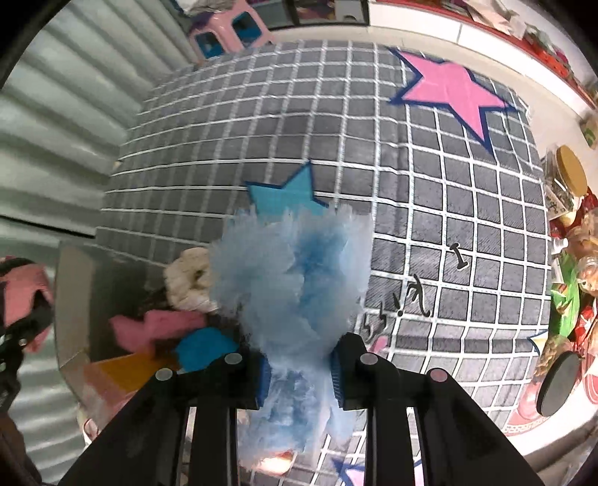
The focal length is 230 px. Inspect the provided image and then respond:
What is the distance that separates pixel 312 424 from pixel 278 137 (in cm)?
30.5

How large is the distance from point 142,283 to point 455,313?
430 mm

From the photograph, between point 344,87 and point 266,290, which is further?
point 344,87

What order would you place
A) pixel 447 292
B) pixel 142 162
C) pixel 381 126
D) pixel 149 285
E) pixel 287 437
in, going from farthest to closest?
pixel 142 162, pixel 149 285, pixel 381 126, pixel 447 292, pixel 287 437

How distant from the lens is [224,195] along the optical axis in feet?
0.93

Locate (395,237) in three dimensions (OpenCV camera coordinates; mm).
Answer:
(101, -19, 232)

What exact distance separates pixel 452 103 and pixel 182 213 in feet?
1.40

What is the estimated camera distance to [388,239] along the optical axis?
23.3 centimetres

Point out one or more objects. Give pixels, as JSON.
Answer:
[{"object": "box", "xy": [71, 299]}]

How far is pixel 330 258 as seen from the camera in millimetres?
91

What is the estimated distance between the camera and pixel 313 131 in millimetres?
266

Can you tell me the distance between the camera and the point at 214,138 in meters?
0.30

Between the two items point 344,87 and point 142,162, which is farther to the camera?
point 142,162

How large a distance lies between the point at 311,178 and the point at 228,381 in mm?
237

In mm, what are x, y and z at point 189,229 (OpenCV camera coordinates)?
(-154, -36, 290)

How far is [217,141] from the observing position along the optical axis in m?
0.30

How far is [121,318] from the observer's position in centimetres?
23.0

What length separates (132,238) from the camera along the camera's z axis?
318 millimetres
